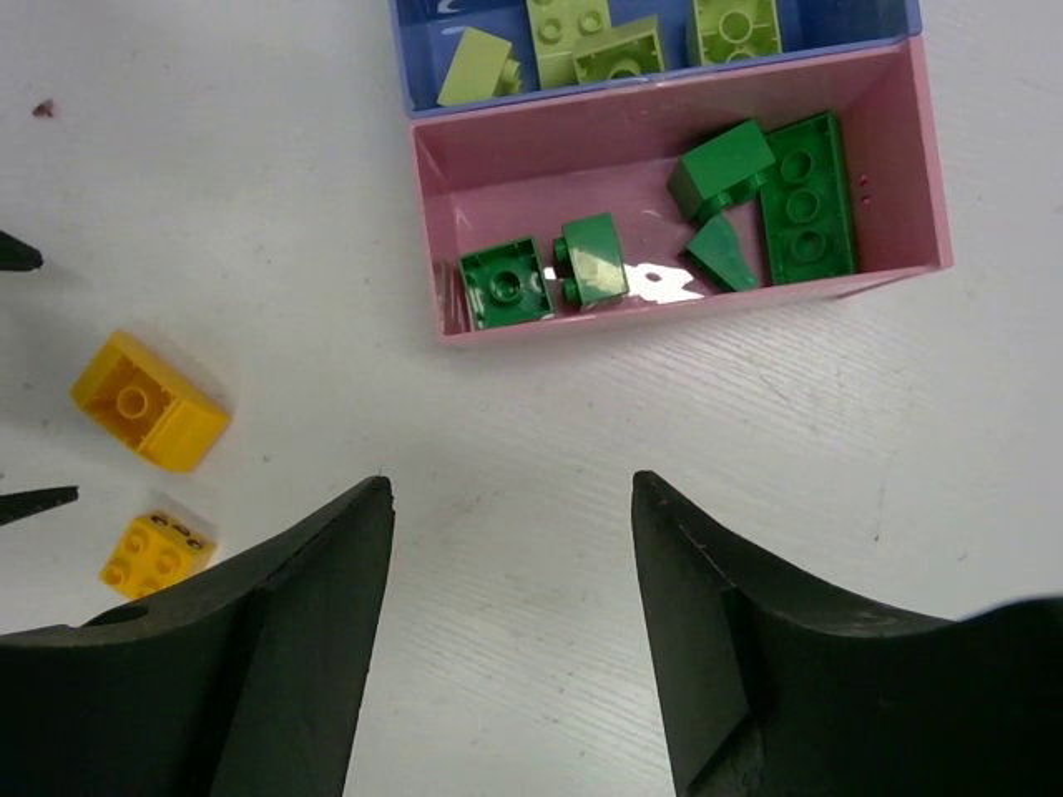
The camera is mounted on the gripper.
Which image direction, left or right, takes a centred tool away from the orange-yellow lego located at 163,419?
right
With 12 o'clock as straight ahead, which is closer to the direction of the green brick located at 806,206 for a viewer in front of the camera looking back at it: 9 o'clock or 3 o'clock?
9 o'clock
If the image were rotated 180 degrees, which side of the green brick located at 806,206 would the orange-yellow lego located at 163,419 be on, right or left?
right
